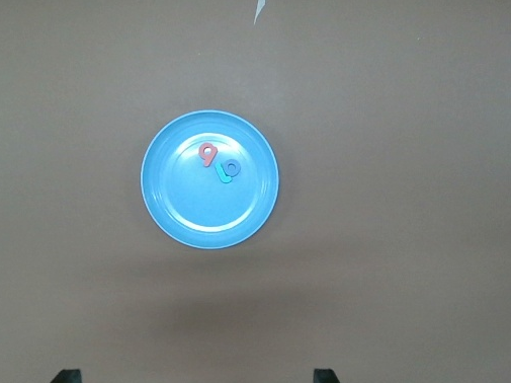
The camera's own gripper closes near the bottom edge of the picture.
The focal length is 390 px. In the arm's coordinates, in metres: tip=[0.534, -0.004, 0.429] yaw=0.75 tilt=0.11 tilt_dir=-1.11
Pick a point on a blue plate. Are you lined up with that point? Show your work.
Blue plate: pixel (210, 173)
Going straight down, the gripper lands at: (225, 216)
Offset right in the picture ≈ -0.021 m
Offset up in the picture ≈ 0.063 m
Picture right, in the arm's axes = (cos(yaw), sin(yaw)) = (cos(0.75), sin(0.75)) = (0.732, 0.682)
Picture up, in the arm's axes = (-sin(yaw), cos(yaw)) = (-0.682, 0.732)
Move = offset right × picture right + offset up × picture up = -0.021 × (0.732, 0.682) + 0.063 × (-0.682, 0.732) = (-0.058, 0.032) m
Goal = tip + move = (0.534, -0.004) + (-0.058, 0.032) = (0.476, 0.028) m
Distance to move = √((-0.058)² + 0.032²) = 0.066 m
Lined up (within 0.02 m)? 0.066 ≥ 0.02, so no
